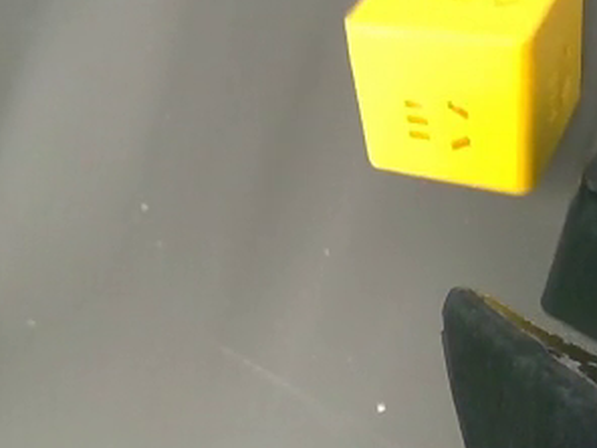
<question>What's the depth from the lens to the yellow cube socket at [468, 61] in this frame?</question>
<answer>23.8 cm</answer>
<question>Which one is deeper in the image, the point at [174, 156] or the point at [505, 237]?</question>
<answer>the point at [174, 156]</answer>
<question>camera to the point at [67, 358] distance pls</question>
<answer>39.5 cm</answer>
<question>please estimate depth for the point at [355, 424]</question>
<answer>32.2 cm</answer>
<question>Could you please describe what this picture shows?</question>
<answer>A yellow cube-shaped power socket sits on a plain grey surface near the top right, with dark gripper fingers reaching in from the right edge.</answer>
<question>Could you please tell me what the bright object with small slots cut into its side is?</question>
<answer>A cube power socket</answer>
